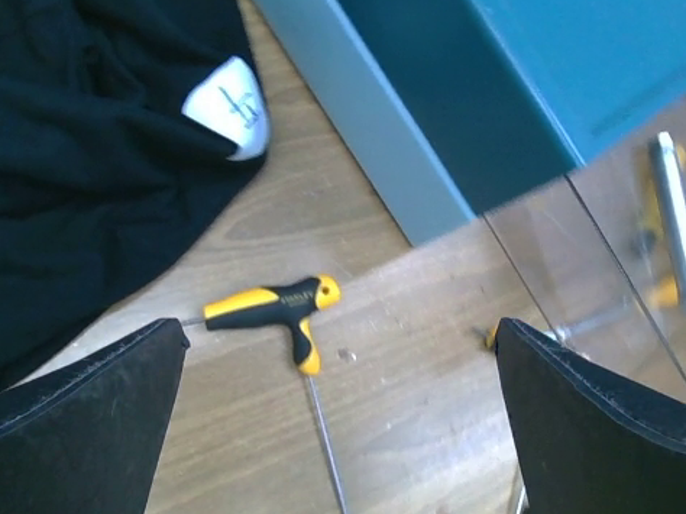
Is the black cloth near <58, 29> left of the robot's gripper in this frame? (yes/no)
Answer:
Yes.
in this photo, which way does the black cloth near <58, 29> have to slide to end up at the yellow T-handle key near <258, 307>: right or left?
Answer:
Right.
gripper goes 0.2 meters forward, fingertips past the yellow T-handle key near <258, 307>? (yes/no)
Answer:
Yes.
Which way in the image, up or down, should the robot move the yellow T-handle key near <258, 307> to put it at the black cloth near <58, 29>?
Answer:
Up.
